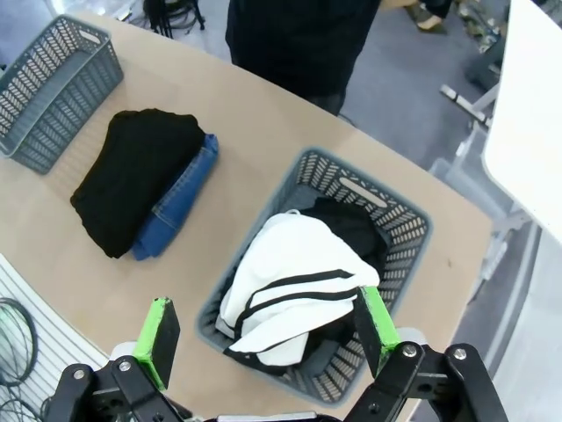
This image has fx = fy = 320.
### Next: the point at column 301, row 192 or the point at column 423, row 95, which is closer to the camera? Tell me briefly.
Closer: the point at column 301, row 192

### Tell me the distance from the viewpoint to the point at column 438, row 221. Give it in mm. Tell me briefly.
Roughly 565mm.

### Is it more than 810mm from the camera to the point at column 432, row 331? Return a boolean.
False

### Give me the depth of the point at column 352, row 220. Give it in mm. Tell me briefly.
It's about 476mm away.

